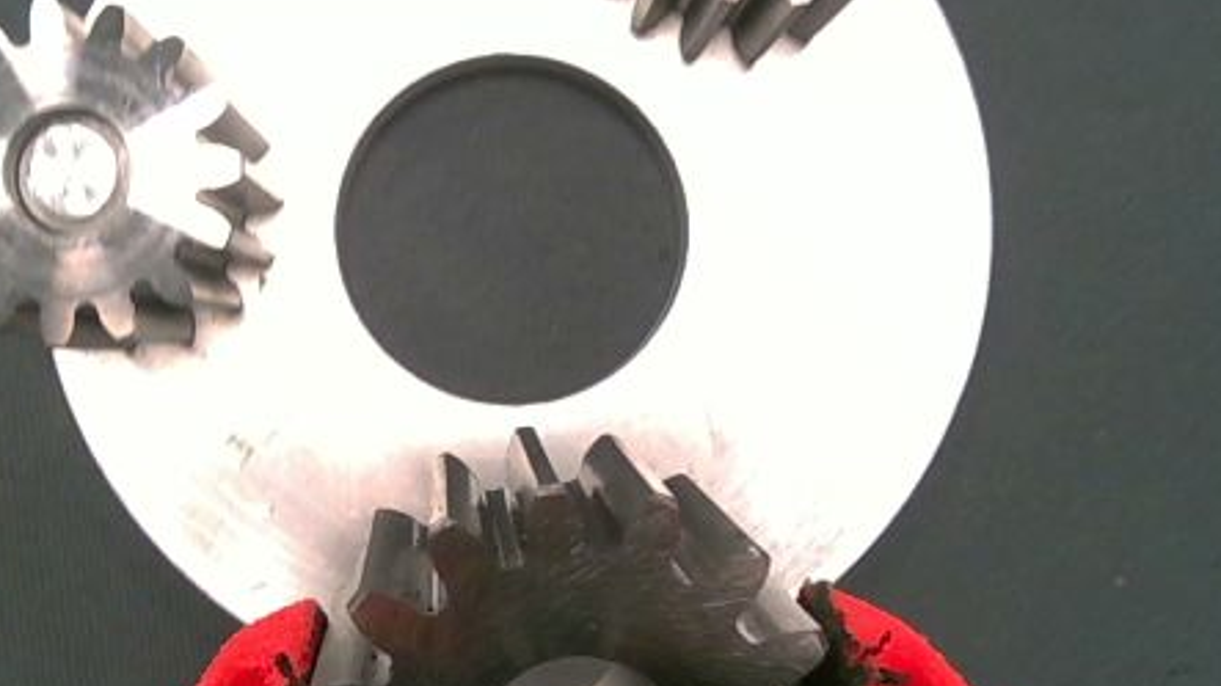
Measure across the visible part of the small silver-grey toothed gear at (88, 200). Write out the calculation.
Real span ≈ 3.4 cm
Opposite edges: (84, 22), (91, 308)
Apparent span = √((91 − 84)² + (308 − 22)²) = 286 px
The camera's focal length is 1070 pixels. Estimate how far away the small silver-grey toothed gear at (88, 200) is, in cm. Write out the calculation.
Depth = focal length × real span ÷ apparent span = 1070 × 3.4 ÷ 286 = 12.7 cm
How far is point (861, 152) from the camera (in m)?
0.150
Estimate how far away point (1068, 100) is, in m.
0.153
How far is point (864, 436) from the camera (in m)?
0.150
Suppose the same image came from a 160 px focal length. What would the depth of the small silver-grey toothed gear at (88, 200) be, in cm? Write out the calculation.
Depth = focal length × real span ÷ apparent span = 160 × 3.4 ÷ 286 = 1.9 cm
